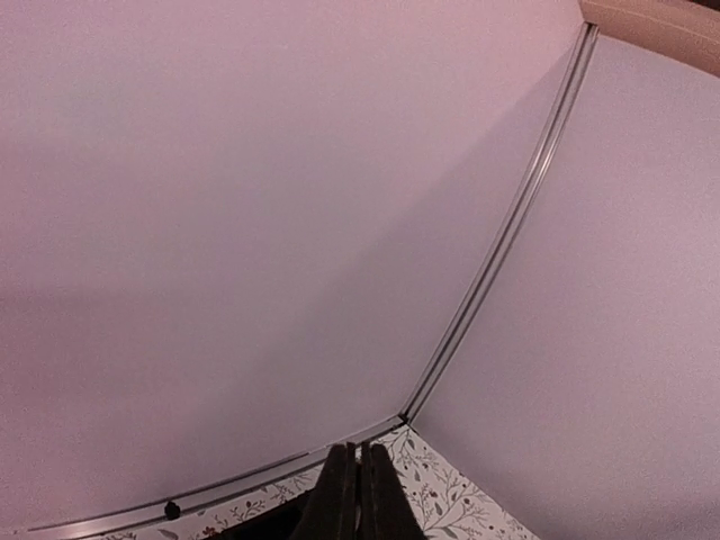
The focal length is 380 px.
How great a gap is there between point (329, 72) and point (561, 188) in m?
0.534

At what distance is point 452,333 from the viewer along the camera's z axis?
30.43 inches

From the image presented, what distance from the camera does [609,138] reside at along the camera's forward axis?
0.573 meters

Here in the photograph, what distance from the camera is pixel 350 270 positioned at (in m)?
0.454

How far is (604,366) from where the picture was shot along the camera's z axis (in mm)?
575

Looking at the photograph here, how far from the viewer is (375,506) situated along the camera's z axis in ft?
0.211

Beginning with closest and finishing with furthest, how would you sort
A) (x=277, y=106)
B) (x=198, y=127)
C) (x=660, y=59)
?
(x=198, y=127) < (x=277, y=106) < (x=660, y=59)

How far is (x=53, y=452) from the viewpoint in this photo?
0.275 metres

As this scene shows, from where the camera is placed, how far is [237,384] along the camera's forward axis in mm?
419

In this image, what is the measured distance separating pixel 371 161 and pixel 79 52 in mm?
288

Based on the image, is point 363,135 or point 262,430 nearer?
point 363,135

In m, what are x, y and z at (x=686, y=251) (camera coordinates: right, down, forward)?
(0.557, -0.023, 0.481)

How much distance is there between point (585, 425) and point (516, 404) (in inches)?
5.86

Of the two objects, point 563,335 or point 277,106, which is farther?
point 563,335

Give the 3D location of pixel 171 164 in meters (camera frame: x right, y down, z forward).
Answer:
(-0.135, -0.073, 0.251)

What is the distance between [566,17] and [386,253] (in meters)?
0.528

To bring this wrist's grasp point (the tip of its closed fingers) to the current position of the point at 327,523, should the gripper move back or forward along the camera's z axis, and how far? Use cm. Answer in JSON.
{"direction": "back", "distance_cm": 3.4}

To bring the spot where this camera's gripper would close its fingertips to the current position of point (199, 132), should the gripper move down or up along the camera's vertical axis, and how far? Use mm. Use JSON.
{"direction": "up", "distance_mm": 149}

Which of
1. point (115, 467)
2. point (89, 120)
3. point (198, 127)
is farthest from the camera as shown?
point (115, 467)

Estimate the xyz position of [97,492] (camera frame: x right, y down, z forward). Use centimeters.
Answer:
(-31.7, 27.8, 33.8)

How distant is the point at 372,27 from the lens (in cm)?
29.9

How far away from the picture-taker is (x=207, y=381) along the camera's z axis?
382 mm

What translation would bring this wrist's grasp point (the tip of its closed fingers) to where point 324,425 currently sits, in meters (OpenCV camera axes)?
(-0.055, 0.225, 0.526)

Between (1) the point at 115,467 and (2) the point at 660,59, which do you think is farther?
(2) the point at 660,59

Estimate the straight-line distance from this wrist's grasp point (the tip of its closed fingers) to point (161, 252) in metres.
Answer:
0.250

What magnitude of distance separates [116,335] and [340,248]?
0.248 metres

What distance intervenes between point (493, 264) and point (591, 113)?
1.178ft
